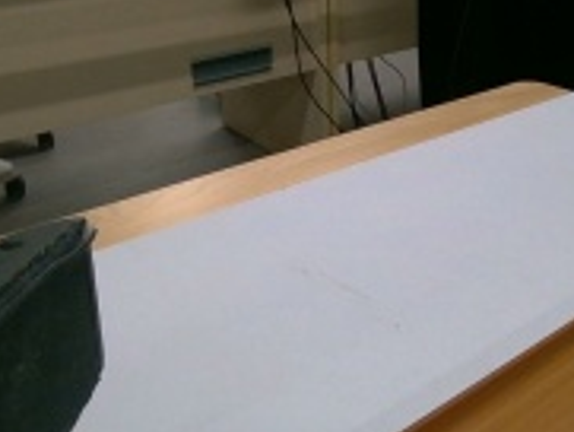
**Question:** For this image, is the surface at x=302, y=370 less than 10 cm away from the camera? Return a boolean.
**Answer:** false

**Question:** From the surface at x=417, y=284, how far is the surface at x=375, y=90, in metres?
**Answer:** 1.588

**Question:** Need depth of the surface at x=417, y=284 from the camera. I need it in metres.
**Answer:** 0.369

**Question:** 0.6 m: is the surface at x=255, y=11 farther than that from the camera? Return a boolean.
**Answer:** true

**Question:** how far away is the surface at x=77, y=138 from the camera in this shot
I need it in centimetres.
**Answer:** 221.2

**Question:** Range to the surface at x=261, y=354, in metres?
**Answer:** 0.327

